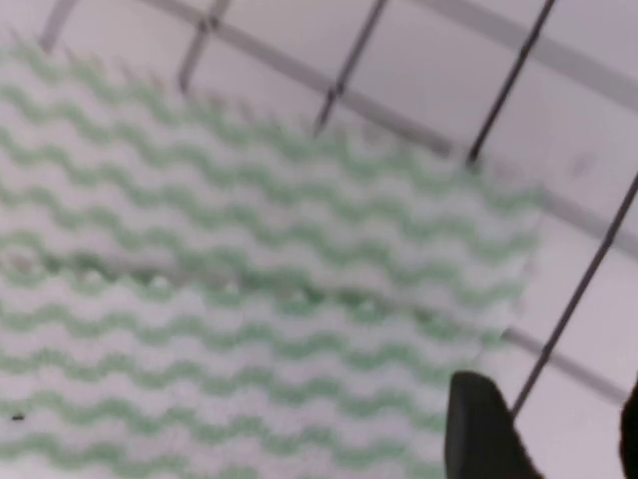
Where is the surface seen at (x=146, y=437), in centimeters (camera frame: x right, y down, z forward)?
(-5.5, 6.3, 19.5)

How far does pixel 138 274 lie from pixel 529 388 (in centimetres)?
12.8

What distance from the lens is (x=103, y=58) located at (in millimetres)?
208

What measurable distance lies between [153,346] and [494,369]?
107mm

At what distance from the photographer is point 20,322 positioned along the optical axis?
200mm

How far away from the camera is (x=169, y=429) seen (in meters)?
0.194

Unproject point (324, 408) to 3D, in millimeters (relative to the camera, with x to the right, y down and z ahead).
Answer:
(2, 53, 190)

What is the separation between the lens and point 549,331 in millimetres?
187

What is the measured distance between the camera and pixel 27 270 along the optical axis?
0.658 ft

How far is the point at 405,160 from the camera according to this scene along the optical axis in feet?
0.641

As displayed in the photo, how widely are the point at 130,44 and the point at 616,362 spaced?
18.5 cm

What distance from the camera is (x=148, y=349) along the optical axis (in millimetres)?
197

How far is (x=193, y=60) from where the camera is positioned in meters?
0.205

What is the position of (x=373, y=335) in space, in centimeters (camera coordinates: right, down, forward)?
(1.7, 3.0, 19.1)

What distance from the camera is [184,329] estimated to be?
196 millimetres

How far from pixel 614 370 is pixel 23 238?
0.190m

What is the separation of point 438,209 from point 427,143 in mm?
21

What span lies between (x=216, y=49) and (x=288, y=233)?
66 millimetres
